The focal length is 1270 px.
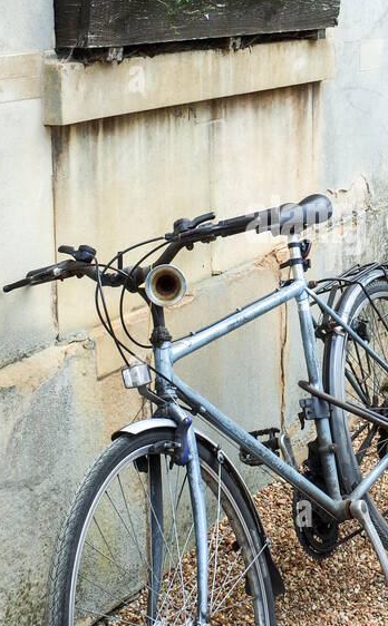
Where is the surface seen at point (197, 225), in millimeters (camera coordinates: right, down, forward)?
(10, -198, 2867)

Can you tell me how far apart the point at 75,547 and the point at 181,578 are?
36 cm

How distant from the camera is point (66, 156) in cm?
315

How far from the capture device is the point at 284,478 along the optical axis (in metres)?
3.10

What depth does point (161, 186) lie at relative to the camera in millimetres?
3554

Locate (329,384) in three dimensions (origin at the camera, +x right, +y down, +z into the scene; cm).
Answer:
(37, 20, 345)

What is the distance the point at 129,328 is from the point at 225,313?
1.88 ft

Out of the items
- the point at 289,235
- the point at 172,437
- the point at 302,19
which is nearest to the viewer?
the point at 172,437

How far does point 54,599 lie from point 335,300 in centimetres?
169

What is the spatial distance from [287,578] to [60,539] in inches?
56.7

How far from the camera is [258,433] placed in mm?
3105

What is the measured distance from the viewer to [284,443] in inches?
126

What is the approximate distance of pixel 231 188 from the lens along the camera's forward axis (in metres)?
3.94

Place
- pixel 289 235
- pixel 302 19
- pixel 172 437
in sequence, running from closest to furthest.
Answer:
pixel 172 437, pixel 289 235, pixel 302 19

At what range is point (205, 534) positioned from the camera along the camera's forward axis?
2588 mm

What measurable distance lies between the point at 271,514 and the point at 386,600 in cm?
65

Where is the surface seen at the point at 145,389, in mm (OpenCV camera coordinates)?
(-98, 157, 2632)

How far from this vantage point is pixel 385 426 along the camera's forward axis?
358 cm

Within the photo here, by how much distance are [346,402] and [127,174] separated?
843 mm

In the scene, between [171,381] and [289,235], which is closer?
[171,381]

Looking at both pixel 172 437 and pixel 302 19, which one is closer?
pixel 172 437

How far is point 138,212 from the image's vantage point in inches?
137
